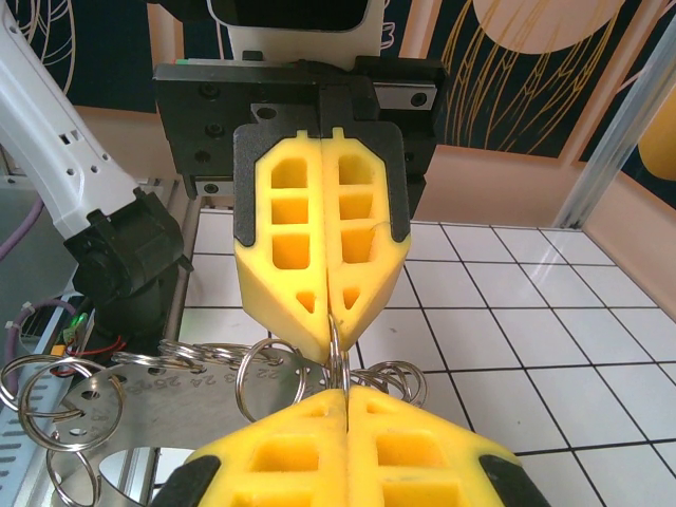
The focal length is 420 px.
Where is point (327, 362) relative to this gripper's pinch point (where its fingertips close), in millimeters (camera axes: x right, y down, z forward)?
(-5, -5, 23)

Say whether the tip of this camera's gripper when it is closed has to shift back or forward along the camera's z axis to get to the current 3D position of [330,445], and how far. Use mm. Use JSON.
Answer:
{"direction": "back", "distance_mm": 26}

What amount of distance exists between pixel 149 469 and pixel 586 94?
0.819 meters

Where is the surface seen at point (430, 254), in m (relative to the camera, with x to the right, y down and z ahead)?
(0.145, -0.006, 0.654)

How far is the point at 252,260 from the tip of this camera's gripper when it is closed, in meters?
0.047

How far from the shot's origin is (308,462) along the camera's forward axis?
0.236 feet

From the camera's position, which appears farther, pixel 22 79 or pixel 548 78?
pixel 548 78

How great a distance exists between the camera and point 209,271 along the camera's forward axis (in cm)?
53.9

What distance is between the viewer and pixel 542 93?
27.20 inches

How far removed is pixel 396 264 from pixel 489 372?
1.384 feet

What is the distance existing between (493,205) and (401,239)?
0.758 m

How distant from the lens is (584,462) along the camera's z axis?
1.360 ft

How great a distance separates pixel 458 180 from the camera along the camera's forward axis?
0.770 metres

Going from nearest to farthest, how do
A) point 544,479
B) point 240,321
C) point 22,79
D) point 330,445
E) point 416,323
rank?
point 330,445 → point 22,79 → point 544,479 → point 240,321 → point 416,323

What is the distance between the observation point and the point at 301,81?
13.5 cm

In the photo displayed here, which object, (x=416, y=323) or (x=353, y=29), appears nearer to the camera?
(x=353, y=29)

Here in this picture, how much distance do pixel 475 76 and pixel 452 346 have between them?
0.432 m

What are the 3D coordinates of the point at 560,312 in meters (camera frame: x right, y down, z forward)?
(0.320, 0.078, 0.595)

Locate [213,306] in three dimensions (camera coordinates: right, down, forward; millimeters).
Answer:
(-147, 58, 494)

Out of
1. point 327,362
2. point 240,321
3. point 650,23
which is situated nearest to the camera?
point 327,362

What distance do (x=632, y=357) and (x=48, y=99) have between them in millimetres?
705

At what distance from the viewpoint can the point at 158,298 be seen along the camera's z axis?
16.66 inches

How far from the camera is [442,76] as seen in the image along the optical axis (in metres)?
0.153

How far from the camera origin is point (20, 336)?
16.41 inches

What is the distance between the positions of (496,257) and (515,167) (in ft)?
0.676

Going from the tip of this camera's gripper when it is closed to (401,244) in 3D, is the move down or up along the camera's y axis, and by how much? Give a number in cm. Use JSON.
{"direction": "up", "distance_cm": 3.8}

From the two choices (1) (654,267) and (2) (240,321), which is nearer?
(2) (240,321)
